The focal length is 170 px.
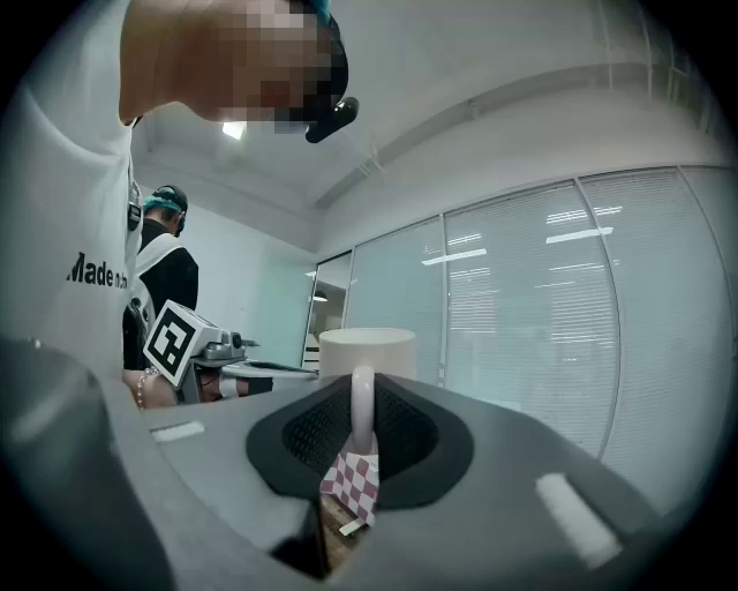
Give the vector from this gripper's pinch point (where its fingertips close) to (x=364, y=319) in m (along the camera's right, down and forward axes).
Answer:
(-0.046, 0.229, 1.827)

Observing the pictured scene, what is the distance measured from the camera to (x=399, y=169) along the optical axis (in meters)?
2.143

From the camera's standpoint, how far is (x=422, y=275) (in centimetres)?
154.6

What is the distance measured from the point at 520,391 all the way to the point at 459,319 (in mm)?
670

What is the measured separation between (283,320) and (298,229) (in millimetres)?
1630

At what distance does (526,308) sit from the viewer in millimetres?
931

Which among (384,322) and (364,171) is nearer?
(384,322)

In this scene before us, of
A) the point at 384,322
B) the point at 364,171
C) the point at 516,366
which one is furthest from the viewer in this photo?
the point at 364,171

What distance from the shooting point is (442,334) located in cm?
129.3

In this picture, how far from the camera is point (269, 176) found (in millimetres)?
2598

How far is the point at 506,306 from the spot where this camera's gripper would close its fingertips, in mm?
1330

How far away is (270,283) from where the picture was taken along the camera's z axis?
256.5 centimetres

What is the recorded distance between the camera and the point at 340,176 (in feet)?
8.350

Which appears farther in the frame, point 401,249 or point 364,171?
point 364,171

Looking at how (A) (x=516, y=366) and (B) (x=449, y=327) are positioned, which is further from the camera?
(B) (x=449, y=327)

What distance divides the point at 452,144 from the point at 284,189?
2854 millimetres

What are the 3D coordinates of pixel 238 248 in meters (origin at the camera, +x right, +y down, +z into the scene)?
(-2.027, -0.698, 2.268)

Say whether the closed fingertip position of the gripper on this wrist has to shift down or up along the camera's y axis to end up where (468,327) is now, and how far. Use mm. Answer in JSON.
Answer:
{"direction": "down", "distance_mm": 193}

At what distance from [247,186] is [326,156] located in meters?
1.475

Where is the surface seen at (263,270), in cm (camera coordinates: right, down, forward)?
(-168.4, -37.1, 250.3)

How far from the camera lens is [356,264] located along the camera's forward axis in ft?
7.439

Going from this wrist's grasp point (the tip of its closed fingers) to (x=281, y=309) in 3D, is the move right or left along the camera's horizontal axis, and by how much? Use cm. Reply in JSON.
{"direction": "left", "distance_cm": 142.3}

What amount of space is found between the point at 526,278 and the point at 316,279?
9.482 feet

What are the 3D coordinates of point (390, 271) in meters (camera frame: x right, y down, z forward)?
(0.220, -0.236, 1.831)

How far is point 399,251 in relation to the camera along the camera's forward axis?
5.930 feet

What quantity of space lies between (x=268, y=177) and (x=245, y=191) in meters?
0.544

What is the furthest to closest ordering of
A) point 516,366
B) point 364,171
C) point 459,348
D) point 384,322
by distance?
point 364,171 → point 384,322 → point 459,348 → point 516,366
